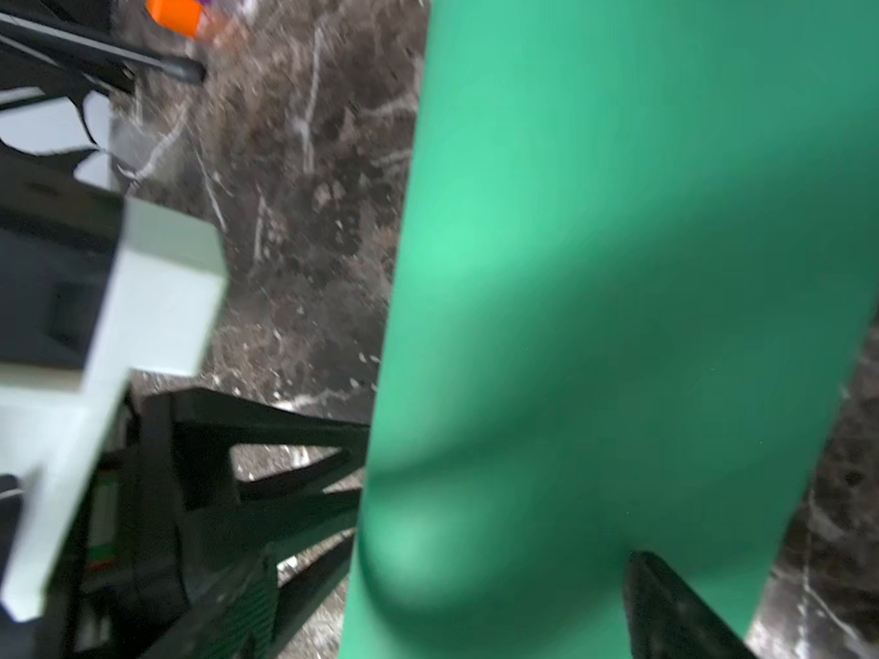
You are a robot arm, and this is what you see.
**The gripper tips — how far from the orange block at <173, 9>?**
Distance is 41.4 cm.

